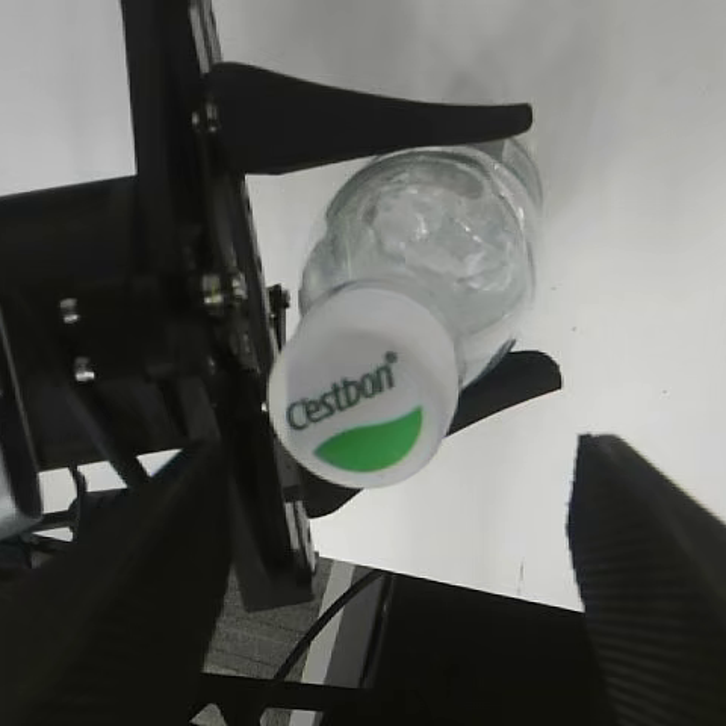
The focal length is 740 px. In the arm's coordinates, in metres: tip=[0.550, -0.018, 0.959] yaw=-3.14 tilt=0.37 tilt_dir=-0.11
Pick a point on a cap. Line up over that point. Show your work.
Cap: at (363, 406)
Where the gripper would land: (414, 472)
Offset right in the image ≈ -0.007 m
Offset up in the image ≈ 0.013 m
Image right, in the arm's axes = (cos(yaw), sin(yaw)) = (cos(-3.14), sin(-3.14)) = (-1.000, -0.002)
Image up, in the arm's axes = (-sin(yaw), cos(yaw)) = (0.002, -1.000)
Move = offset right × image right + offset up × image up = -0.007 × (-1.000, -0.002) + 0.013 × (0.002, -1.000) = (0.007, -0.013) m
Target = tip + move = (0.550, -0.018) + (0.007, -0.013) = (0.557, -0.031) m
Length of the move = √(0.007² + (-0.013)²) = 0.015 m
Lined up already (within 0.02 m)? 0.015 < 0.02, so yes
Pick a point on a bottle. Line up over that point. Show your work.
Bottle: at (436, 244)
Where the gripper would land: (414, 472)
Offset right in the image ≈ -0.014 m (measured parallel to the ground, though from here the point appears right of the landing spot)
Offset up in the image ≈ 0.024 m
Image right, in the arm's axes = (cos(yaw), sin(yaw)) = (cos(-3.14), sin(-3.14)) = (-1.000, -0.002)
Image up, in the arm's axes = (-sin(yaw), cos(yaw)) = (0.002, -1.000)
Move = offset right × image right + offset up × image up = -0.014 × (-1.000, -0.002) + 0.024 × (0.002, -1.000) = (0.014, -0.024) m
Target = tip + move = (0.550, -0.018) + (0.014, -0.024) = (0.564, -0.042) m
Length of the move = √(0.014² + (-0.024)²) = 0.028 m
Lined up already (within 0.02 m)? 0.028 ≥ 0.02, so no
